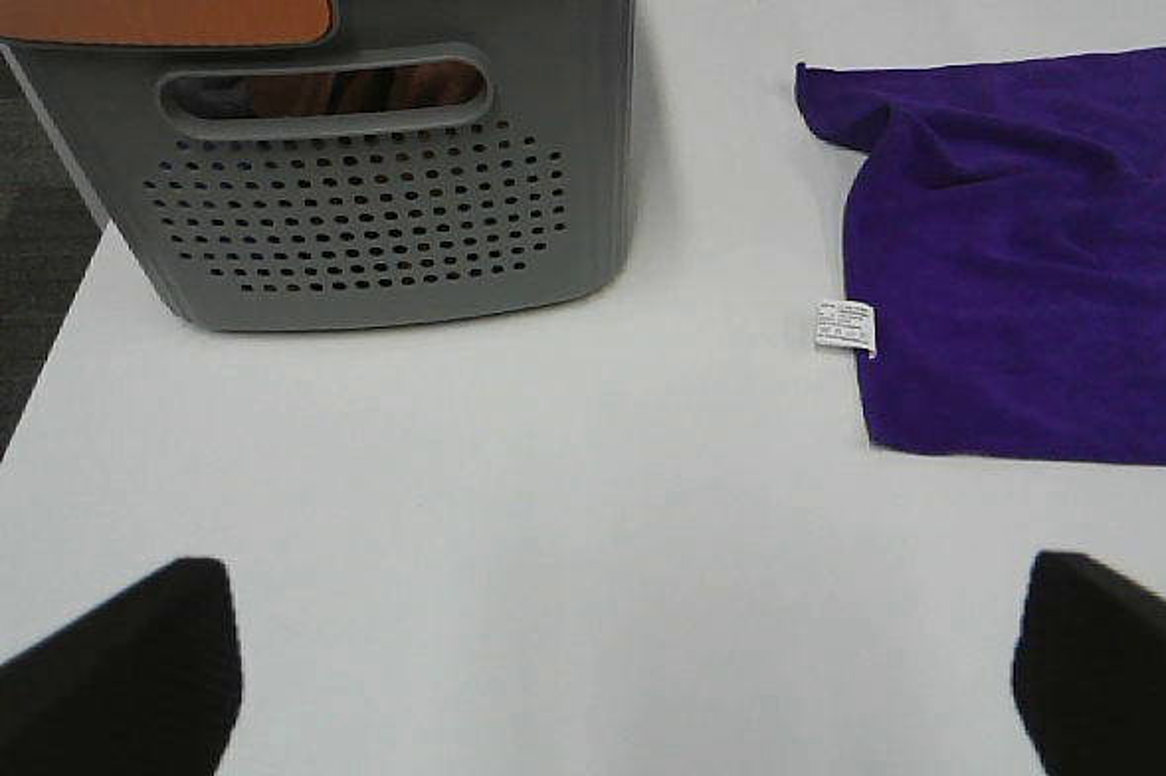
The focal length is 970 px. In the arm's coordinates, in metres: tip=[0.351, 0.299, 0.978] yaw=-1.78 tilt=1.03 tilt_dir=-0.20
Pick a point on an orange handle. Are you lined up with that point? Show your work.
Orange handle: pixel (50, 4)
Where the gripper would land, going straight down: below the picture
Gap right in the picture ≈ -0.190 m
Gap up in the picture ≈ 0.243 m
Picture right, in the arm's axes = (cos(yaw), sin(yaw)) = (cos(-1.78), sin(-1.78)) = (-0.208, -0.978)
Picture up, in the arm's axes = (-sin(yaw), cos(yaw)) = (0.978, -0.208)
Move = gap right × picture right + gap up × picture up = -0.190 × (-0.208, -0.978) + 0.243 × (0.978, -0.208) = (0.277, 0.135) m
Target = tip + move = (0.351, 0.299) + (0.277, 0.135) = (0.628, 0.434) m
Distance to move = √(0.277² + 0.135²) = 0.308 m
Lined up (within 0.02 m)? 0.308 ≥ 0.02, so no
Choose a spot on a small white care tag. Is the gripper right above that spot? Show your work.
Small white care tag: pixel (846, 321)
Where the gripper would land, going straight down: below the picture
Gap right in the picture ≈ 0.105 m
Gap up in the picture ≈ 0.256 m
Picture right, in the arm's axes = (cos(yaw), sin(yaw)) = (cos(-1.78), sin(-1.78)) = (-0.208, -0.978)
Picture up, in the arm's axes = (-sin(yaw), cos(yaw)) = (0.978, -0.208)
Move = gap right × picture right + gap up × picture up = 0.105 × (-0.208, -0.978) + 0.256 × (0.978, -0.208) = (0.229, -0.156) m
Target = tip + move = (0.351, 0.299) + (0.229, -0.156) = (0.580, 0.143) m
Distance to move = √(0.229² + (-0.156)²) = 0.277 m
Lined up (within 0.02 m)? 0.277 ≥ 0.02, so no
